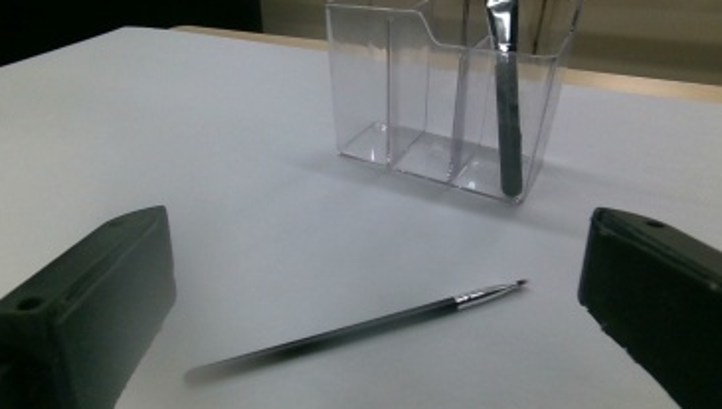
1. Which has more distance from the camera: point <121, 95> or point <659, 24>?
Point <659, 24>
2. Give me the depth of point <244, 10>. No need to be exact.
~131 centimeters
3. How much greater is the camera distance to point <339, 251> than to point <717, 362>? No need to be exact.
~16 centimeters
